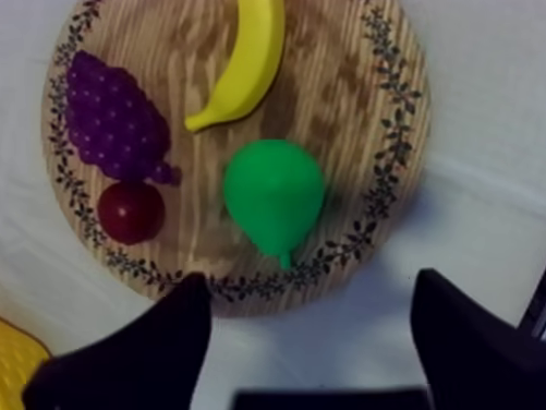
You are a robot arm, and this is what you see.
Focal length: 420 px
Prompt: Less than 22 cm between the lens and the banana at (238, 67)?
(A) No
(B) Yes
Response: A

Prompt: Which is nearer in depth, the grapes at (113, 113) or pixel (67, 194)?
(A) pixel (67, 194)
(B) the grapes at (113, 113)
Response: B

Prompt: Give me the range from the camera to the small red fruit at (132, 210).
(A) 61.2 cm
(B) 30.7 cm
(C) 15.4 cm
Response: B

Prompt: Please compute the straight-line distance between the banana at (238, 67) and the small red fruit at (132, 210).
(A) 13.2 cm
(B) 55.8 cm
(C) 27.1 cm
Response: A

